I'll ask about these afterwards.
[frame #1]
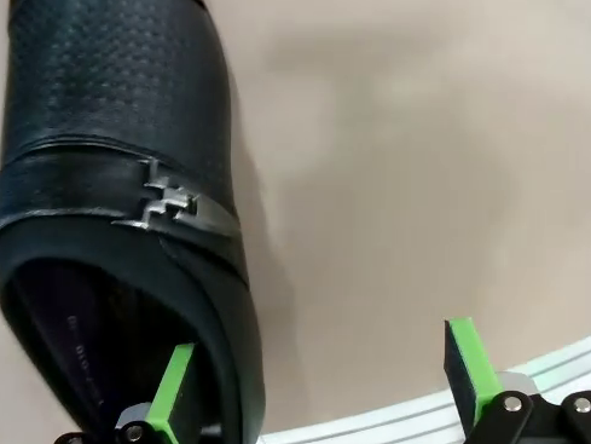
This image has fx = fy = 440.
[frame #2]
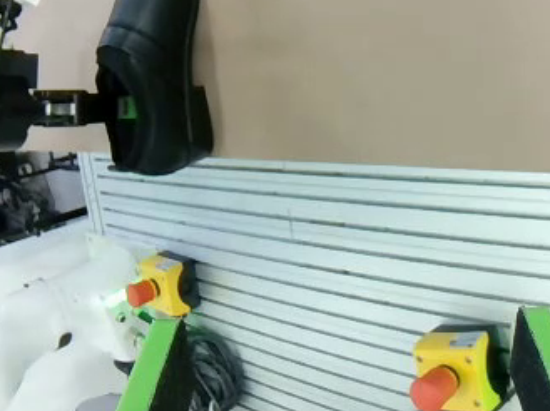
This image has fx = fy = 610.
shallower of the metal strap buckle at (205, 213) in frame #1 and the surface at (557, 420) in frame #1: surface at (557, 420) in frame #1
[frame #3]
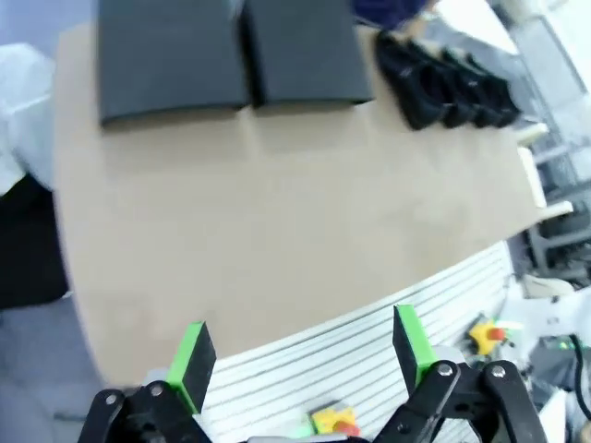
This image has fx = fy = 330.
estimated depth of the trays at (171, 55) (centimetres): 40.4
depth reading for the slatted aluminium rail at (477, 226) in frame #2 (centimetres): 57.6
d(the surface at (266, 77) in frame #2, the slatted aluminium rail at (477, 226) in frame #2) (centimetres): 25.1
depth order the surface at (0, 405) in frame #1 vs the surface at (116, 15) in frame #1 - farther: surface at (0, 405) in frame #1
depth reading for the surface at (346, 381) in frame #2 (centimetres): 77.4
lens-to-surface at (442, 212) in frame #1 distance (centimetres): 20.2
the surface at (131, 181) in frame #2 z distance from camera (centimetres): 99.4
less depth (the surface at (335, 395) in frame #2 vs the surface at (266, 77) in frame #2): surface at (266, 77) in frame #2
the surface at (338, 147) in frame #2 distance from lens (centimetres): 49.3
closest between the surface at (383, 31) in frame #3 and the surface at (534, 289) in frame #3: surface at (383, 31) in frame #3
